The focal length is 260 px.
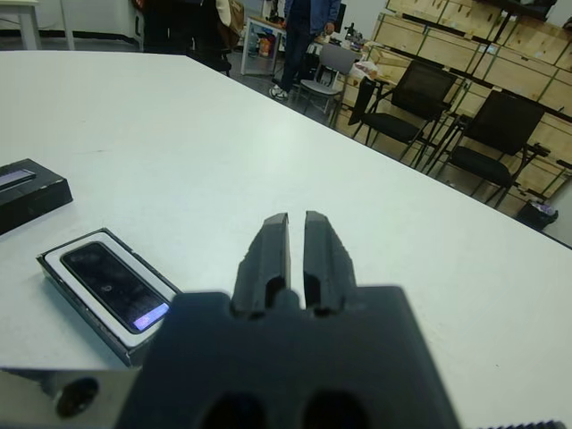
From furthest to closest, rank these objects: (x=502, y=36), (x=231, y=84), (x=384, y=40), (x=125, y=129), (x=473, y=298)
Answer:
(x=384, y=40) → (x=502, y=36) → (x=231, y=84) → (x=125, y=129) → (x=473, y=298)

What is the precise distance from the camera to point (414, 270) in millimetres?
310

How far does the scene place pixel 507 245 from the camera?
0.413 m

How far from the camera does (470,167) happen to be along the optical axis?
1.739m

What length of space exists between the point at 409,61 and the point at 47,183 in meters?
2.676

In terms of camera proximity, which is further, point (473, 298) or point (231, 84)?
point (231, 84)

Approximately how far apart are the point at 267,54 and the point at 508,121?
118.47 inches

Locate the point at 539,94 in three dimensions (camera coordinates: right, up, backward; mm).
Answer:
(1626, 900, -1714)

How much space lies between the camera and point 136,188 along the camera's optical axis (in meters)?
0.297

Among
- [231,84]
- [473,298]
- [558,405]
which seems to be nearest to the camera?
[558,405]

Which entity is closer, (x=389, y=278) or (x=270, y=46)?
(x=389, y=278)

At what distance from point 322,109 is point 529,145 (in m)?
1.803

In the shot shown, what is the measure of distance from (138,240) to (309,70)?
3.031m

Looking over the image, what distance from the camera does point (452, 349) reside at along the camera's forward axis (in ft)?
0.788

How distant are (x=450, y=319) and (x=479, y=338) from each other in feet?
0.096

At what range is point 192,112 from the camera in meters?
0.500

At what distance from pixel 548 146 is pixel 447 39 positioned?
1072mm

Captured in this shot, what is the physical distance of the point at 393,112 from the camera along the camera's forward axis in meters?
2.253

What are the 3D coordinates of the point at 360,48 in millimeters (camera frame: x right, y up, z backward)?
(636, 1758, -2570)

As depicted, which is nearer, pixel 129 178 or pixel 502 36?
pixel 129 178

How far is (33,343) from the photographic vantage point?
0.527 feet

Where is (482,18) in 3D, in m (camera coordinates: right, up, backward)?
(1.317, 1.487, -1.809)

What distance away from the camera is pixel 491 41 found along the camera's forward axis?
71.46 inches
